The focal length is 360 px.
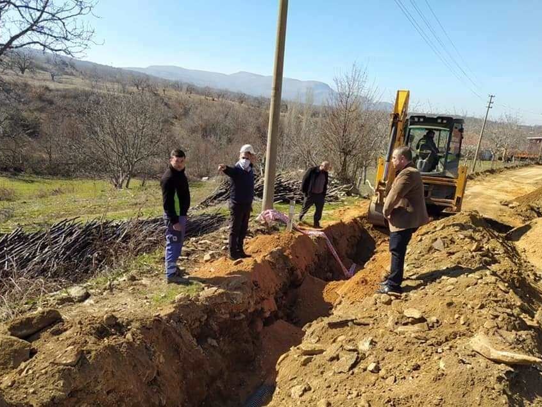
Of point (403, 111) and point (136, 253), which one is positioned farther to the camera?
point (403, 111)

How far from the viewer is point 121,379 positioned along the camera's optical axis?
9.95 ft

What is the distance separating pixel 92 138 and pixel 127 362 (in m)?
30.1

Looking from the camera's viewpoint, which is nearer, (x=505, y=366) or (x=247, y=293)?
(x=505, y=366)

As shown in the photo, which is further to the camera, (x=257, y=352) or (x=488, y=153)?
(x=488, y=153)

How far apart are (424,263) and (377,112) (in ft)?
57.1

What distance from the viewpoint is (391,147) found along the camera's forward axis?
27.7 feet

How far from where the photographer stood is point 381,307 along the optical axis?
14.3ft

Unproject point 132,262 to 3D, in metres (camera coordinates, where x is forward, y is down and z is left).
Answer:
(5.58, 0.93, 2.20)

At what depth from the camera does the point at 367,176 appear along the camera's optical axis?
3273cm

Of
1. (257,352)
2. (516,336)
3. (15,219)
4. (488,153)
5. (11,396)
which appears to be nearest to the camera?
(11,396)

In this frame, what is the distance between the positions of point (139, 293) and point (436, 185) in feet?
27.5

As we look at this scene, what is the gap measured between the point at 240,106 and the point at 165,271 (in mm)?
71934

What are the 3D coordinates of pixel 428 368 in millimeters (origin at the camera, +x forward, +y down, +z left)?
(3043, 1389, -1325)

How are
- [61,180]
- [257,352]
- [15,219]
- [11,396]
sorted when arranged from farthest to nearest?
[61,180]
[15,219]
[257,352]
[11,396]

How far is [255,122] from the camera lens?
189ft

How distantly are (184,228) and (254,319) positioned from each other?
1589mm

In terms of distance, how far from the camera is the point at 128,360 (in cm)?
317

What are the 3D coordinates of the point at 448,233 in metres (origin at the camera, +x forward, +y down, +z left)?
(7.23, 0.60, -3.55)

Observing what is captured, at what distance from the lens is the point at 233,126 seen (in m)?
56.7

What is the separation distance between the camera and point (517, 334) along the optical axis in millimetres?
3338

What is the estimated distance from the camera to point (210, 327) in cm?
425

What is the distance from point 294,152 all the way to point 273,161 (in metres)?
16.8
